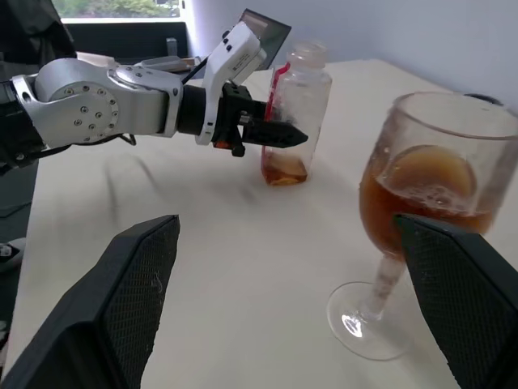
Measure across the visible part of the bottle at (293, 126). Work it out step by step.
Physical size ≈ 15.8 cm
Edge pixels: (283, 184), (308, 45)
Size in pixels = √((308 − 283)² + (184 − 45)²) = 141 px
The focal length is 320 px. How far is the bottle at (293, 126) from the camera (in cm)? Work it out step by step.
Distance from the camera = focal length × physical size / size in pixels = 320 × 15.8 / 141 = 35.9 cm
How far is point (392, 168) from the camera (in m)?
0.171
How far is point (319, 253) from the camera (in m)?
0.307
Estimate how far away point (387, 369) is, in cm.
22.3
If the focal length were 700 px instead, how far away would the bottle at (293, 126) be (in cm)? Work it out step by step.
Distance from the camera = focal length × physical size / size in pixels = 700 × 15.8 / 141 = 78.4 cm
